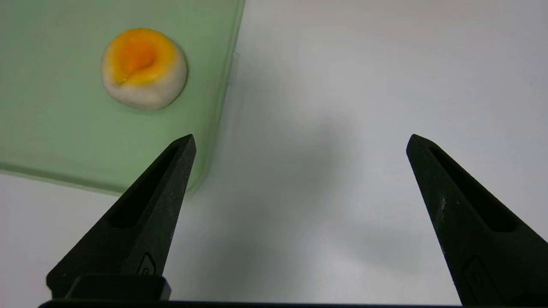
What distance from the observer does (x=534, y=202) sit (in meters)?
0.215

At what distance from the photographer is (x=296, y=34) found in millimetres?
246

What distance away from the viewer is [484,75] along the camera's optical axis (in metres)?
0.231

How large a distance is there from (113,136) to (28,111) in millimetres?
86

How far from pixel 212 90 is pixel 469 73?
8.62 inches

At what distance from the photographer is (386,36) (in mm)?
241

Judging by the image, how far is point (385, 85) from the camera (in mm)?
235

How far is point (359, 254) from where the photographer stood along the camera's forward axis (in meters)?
0.217

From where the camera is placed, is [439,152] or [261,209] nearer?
[439,152]

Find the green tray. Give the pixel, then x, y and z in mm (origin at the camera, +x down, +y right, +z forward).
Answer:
[43, 141], at (-13, -208, 245)

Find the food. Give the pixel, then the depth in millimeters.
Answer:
[143, 69], 213 millimeters

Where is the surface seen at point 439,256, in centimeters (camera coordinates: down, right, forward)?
(7.8, 12.7, 21.3)

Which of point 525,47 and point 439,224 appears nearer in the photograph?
point 439,224

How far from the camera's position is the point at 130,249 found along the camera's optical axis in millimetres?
66

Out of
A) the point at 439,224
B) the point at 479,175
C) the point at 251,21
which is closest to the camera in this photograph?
the point at 439,224

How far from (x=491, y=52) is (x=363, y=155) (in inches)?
5.57

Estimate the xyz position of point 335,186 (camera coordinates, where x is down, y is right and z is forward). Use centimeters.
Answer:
(2.5, 4.8, 22.6)

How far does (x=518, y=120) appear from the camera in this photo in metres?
0.224

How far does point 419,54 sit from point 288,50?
0.370 ft
